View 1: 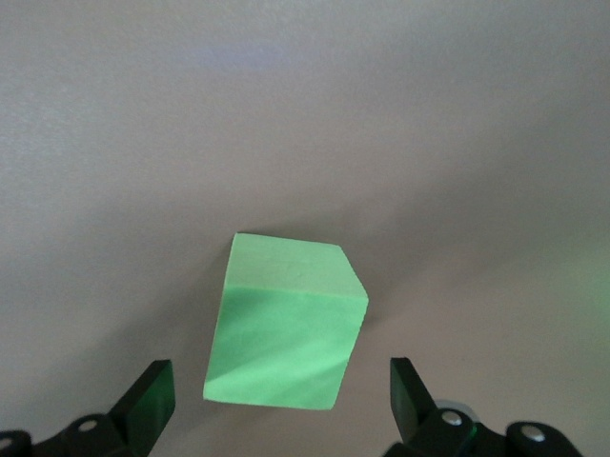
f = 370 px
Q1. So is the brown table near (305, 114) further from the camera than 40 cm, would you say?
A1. Nope

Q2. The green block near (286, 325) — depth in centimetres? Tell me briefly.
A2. 14.3 cm from the camera.

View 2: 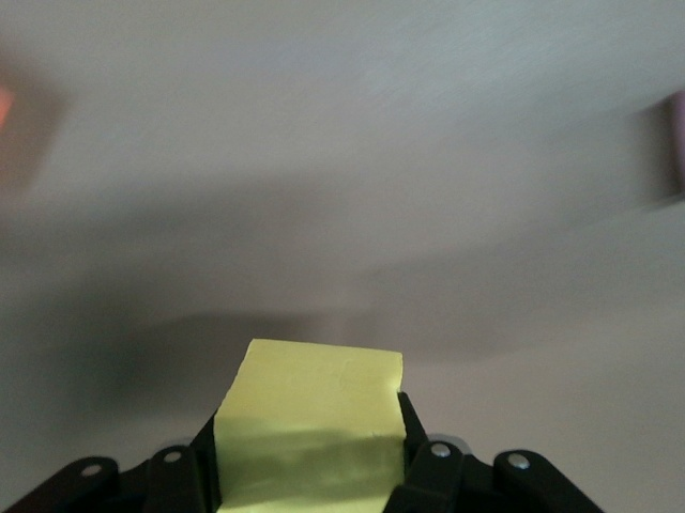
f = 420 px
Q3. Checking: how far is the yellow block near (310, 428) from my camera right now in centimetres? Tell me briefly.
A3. Its depth is about 12.1 cm.

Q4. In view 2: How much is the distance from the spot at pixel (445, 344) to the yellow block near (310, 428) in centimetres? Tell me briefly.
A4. Looks like 17.4 cm.

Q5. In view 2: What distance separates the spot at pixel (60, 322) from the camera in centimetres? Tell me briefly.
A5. Its depth is about 25.5 cm.

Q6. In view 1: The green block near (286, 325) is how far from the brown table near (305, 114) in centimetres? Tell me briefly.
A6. Looks like 10.0 cm.

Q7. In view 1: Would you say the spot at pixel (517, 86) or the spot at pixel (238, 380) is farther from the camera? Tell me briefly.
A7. The spot at pixel (517, 86).

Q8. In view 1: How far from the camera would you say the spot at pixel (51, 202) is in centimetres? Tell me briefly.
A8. 17.7 cm or so.

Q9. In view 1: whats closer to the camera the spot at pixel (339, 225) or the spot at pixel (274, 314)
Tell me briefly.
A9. The closer one is the spot at pixel (274, 314).

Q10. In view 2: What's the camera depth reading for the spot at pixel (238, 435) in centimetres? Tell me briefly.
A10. The camera is 12.1 cm from the spot at pixel (238, 435).

